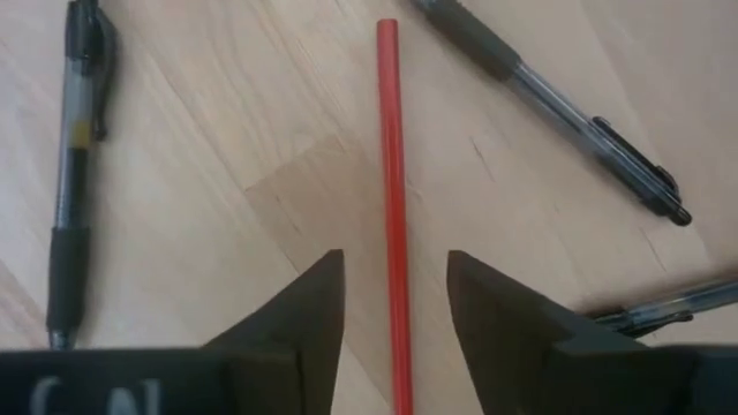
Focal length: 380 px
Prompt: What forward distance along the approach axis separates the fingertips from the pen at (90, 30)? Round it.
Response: About 4 cm

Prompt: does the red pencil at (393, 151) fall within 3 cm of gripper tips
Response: No

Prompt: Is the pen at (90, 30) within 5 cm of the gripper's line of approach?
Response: No

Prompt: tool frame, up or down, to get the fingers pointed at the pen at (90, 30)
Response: Up

